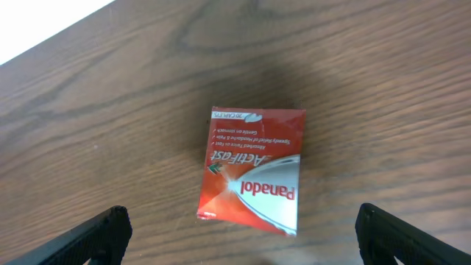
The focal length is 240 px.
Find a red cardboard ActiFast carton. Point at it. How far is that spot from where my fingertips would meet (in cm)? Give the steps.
Where the fingertips would meet: at (235, 217), depth ≈ 9.5 cm
Red cardboard ActiFast carton: at (249, 188), depth ≈ 16.7 cm
Ahead = object depth - fingertip depth = 16.7 - 9.5 = 7.2 cm
Right of the fingertips ≈ 0.9 cm
Down from the fingertips ≈ 0.5 cm
Straight-line distance = sqrt(ahead^2 + right^2 + down^2) = sqrt(7.2^2 + 0.9^2 + 0.5^2) = 7.3 cm
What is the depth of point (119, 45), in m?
0.276
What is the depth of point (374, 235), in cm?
8.3
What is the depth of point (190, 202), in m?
0.215
